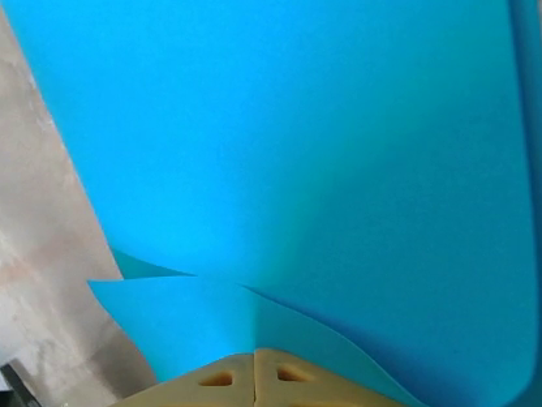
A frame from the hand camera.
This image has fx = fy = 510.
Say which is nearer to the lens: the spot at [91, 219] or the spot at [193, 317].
That's the spot at [193, 317].

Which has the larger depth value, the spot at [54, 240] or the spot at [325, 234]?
The spot at [54, 240] is more distant.

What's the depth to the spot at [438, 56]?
About 4.3 centimeters from the camera.

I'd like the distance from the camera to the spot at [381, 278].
I'd say 6.1 centimeters.

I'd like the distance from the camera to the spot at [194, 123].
The depth is 7.3 centimeters.

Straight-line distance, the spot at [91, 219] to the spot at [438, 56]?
Looks like 10.8 centimeters.

